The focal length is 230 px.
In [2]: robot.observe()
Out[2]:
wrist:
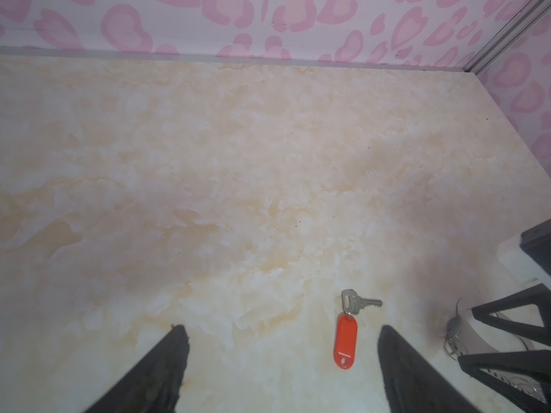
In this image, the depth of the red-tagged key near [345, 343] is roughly 243 mm.
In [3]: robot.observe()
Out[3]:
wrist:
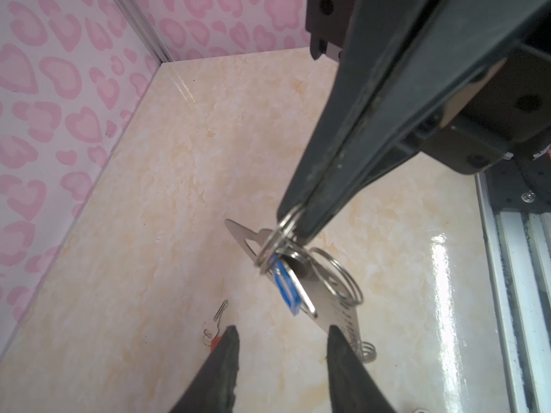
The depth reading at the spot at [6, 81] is 402 mm.
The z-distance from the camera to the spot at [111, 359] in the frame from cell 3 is 348 mm.
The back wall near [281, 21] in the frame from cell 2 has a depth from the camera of 369 mm.
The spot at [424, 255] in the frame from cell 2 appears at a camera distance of 318 mm.
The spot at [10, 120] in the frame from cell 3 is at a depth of 411 mm.
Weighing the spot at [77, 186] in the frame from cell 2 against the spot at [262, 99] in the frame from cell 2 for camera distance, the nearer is the spot at [77, 186] in the frame from cell 2.
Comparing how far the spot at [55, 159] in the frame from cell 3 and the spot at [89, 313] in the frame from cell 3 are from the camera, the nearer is the spot at [89, 313] in the frame from cell 3.
